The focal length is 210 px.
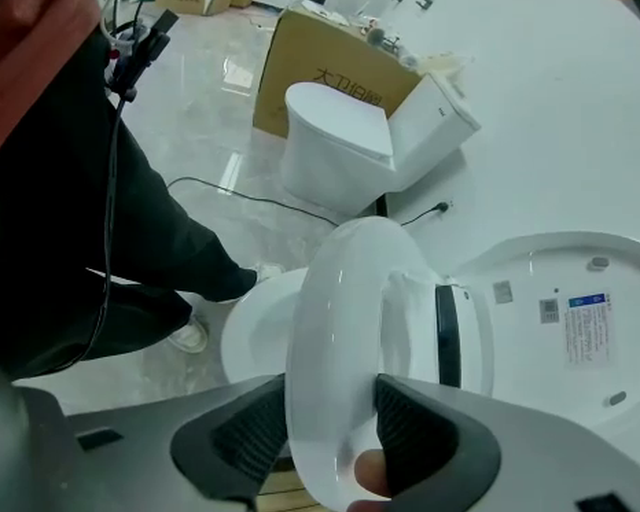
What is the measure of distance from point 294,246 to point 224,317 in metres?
0.422

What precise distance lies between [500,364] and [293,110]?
94.1 cm

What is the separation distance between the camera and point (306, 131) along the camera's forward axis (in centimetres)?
67.7

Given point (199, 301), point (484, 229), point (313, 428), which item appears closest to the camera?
point (313, 428)

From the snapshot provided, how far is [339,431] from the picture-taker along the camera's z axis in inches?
3.10

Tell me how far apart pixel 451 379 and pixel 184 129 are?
58.86 inches

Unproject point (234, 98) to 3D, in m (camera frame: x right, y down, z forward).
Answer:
(-0.564, -1.034, 1.157)

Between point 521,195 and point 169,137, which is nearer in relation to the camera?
point 521,195

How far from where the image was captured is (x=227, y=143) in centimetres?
100.1

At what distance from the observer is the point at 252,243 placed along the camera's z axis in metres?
0.860

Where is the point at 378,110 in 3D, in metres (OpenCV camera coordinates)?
(0.260, -0.686, 0.857)

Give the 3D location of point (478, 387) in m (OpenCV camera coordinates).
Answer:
(0.365, 0.299, 0.346)

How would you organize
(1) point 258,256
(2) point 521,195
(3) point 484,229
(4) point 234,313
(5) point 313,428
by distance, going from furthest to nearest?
1. (1) point 258,256
2. (3) point 484,229
3. (2) point 521,195
4. (4) point 234,313
5. (5) point 313,428

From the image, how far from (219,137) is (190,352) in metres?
1.030

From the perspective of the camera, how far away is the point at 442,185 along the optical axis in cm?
77.9

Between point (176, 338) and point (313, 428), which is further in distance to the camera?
point (176, 338)

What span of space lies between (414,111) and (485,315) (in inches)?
31.34

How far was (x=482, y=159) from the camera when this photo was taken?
609 mm

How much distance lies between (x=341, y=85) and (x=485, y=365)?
1239mm

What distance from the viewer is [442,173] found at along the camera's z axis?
2.597 ft

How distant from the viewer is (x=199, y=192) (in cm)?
84.6

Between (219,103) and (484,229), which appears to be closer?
(484,229)

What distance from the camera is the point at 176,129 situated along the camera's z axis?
91.5cm
